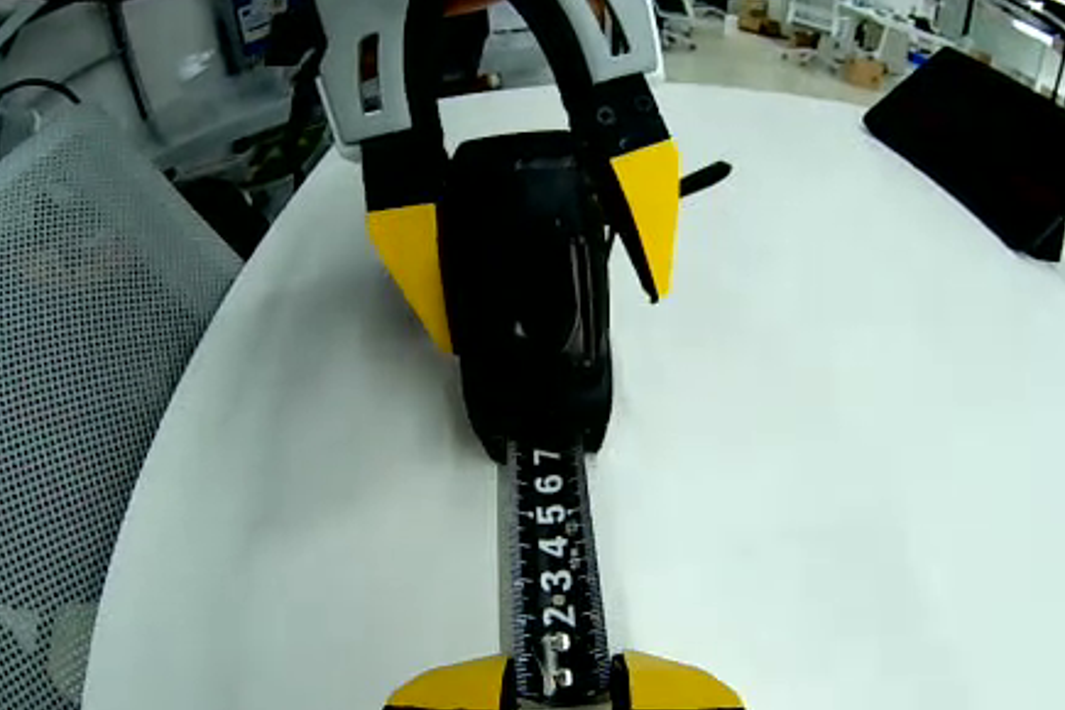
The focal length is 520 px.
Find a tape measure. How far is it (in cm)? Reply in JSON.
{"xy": [556, 637], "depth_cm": 11.7}
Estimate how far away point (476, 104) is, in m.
0.436
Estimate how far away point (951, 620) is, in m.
0.118
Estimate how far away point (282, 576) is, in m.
0.141
